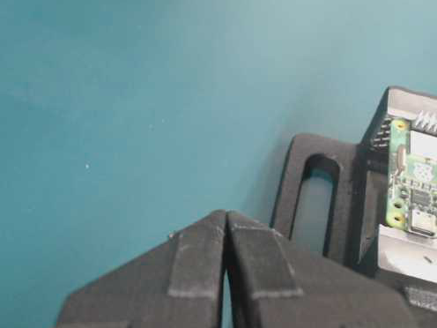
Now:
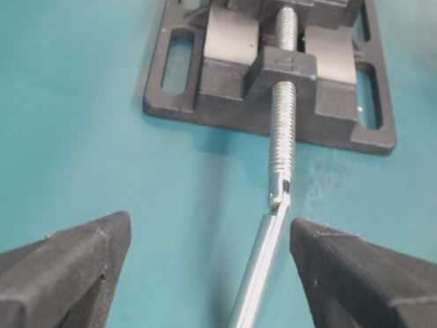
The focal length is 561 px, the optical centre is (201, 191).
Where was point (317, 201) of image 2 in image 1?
out of view
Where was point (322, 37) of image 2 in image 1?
out of view
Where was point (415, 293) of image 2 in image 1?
on the gripper
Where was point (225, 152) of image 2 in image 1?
out of view
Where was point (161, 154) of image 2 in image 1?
out of view
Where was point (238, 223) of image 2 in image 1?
out of view
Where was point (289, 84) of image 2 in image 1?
out of view
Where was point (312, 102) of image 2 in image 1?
out of view
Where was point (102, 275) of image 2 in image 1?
on the gripper
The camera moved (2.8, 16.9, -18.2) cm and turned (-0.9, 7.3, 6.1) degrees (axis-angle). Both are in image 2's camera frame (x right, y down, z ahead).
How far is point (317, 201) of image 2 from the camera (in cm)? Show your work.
In image 1: out of view, so can't triangulate
Depth by eye ≈ 31.3 cm
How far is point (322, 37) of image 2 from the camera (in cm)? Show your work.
In image 1: out of view, so can't triangulate
Depth by eye ≈ 35.9 cm
